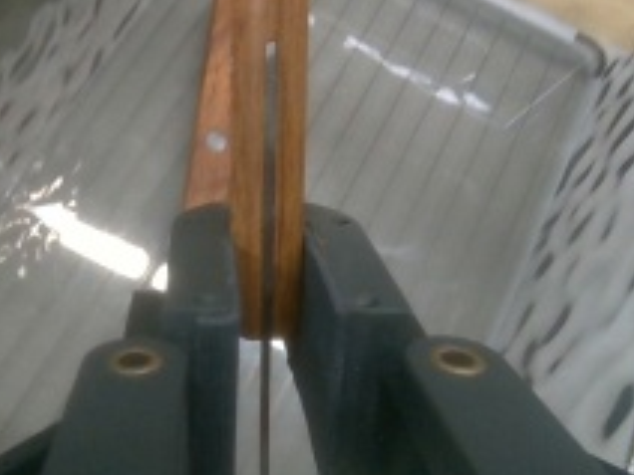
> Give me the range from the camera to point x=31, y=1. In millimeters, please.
141 mm.
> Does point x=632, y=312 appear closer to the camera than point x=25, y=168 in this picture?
Yep.
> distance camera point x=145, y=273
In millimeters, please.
186 mm.
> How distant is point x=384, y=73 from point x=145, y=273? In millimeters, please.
108 mm.
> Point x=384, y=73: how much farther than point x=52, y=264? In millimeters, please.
50 mm.
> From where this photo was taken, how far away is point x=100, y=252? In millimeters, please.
184 mm.
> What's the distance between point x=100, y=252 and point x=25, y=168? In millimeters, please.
34 mm.
